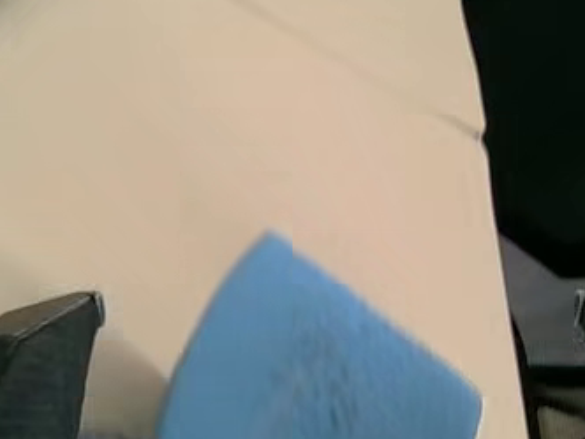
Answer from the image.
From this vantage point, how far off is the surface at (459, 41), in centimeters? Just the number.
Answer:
39.5
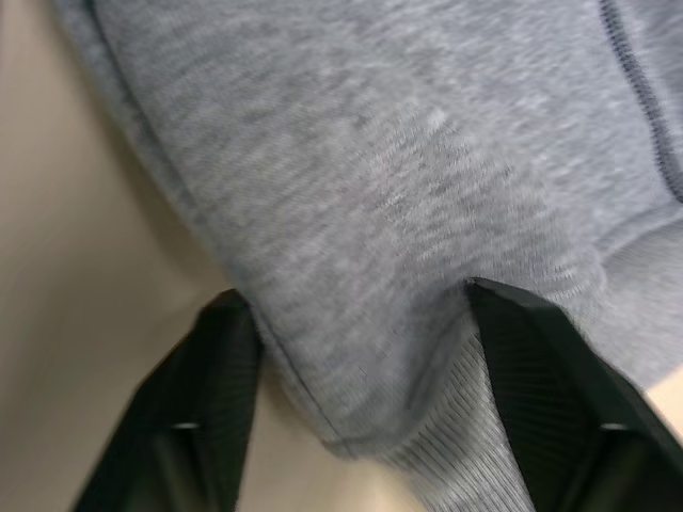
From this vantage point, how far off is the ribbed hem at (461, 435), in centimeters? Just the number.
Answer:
9.5
